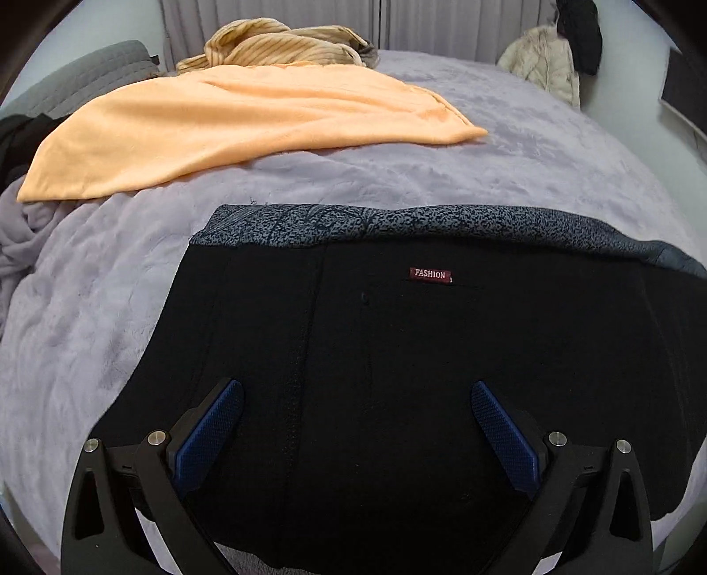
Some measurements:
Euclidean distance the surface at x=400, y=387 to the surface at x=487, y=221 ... 9.9 cm
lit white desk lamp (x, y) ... not found
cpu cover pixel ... not in this picture
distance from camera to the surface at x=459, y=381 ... 10.9 cm
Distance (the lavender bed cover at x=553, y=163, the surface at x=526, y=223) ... 22.2 cm
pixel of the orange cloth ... x=242, y=132
